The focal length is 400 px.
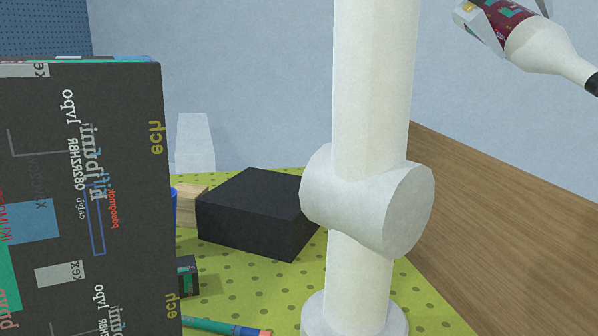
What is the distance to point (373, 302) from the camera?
413mm

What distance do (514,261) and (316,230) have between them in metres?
0.31

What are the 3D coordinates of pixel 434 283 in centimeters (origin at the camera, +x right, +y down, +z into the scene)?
(26.6, 22.7, 78.4)

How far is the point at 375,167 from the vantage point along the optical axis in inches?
14.08

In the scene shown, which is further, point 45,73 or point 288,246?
point 288,246

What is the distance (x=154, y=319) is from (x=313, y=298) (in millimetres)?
218

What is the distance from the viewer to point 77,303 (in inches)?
11.13

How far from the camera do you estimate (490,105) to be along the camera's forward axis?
2497 mm

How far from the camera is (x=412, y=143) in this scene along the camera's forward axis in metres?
0.84

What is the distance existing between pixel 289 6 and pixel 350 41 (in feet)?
8.65

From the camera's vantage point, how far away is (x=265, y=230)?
61.2cm

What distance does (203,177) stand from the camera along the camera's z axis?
0.94m

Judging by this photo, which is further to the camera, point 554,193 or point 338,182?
point 554,193

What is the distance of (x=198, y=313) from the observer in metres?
0.50

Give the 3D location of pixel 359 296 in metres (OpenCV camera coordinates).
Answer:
(0.062, 0.131, 0.408)

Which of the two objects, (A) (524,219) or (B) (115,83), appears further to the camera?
(A) (524,219)

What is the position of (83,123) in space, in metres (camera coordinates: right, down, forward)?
(-0.134, -0.028, 0.248)

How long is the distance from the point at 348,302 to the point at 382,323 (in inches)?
2.13

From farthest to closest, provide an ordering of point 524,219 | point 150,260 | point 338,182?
1. point 524,219
2. point 338,182
3. point 150,260

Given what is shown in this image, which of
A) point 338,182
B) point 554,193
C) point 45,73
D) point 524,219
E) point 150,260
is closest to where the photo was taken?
point 45,73

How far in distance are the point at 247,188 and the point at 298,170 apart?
0.33 metres

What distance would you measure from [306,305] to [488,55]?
94.74 inches

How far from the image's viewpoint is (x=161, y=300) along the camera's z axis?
312 millimetres
